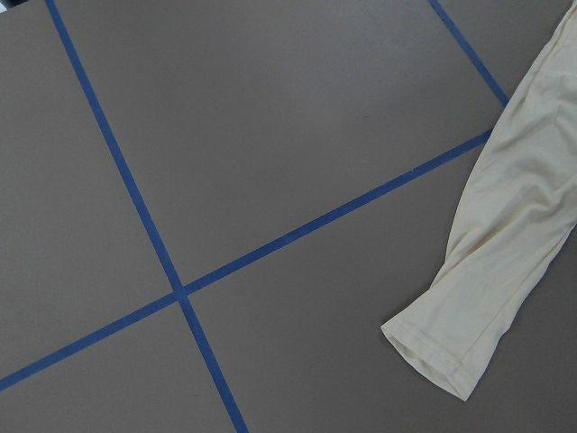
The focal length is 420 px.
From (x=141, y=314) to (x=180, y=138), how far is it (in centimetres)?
18.3

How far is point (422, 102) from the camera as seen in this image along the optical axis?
0.454 metres

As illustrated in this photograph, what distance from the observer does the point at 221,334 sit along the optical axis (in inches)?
15.60

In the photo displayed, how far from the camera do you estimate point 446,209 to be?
42.6 centimetres

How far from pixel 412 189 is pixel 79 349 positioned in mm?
359

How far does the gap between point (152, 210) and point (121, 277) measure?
0.236ft

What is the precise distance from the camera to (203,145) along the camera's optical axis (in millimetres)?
440

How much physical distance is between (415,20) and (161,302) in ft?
1.358

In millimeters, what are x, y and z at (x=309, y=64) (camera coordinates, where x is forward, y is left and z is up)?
(464, -23, 171)

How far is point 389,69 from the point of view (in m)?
0.463

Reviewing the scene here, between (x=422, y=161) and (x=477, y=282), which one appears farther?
(x=422, y=161)

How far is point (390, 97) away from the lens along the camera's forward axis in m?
0.455

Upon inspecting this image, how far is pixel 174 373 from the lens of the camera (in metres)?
0.388

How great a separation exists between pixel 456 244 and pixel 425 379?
13.1cm

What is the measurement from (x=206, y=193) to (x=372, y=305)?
19.9 centimetres

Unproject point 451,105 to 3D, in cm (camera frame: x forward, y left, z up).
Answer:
(45.3, -17.5, 12.3)

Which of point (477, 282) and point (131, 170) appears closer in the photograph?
point (477, 282)

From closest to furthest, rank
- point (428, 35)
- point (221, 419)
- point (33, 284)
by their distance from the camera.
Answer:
point (221, 419) → point (33, 284) → point (428, 35)

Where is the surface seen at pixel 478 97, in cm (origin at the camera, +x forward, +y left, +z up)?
(45.6, -20.6, 13.2)

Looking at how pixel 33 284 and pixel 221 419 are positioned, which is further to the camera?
pixel 33 284

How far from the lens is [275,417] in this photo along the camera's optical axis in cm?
38.0

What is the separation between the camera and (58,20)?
1.560 feet

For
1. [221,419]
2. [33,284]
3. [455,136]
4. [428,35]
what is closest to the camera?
[221,419]
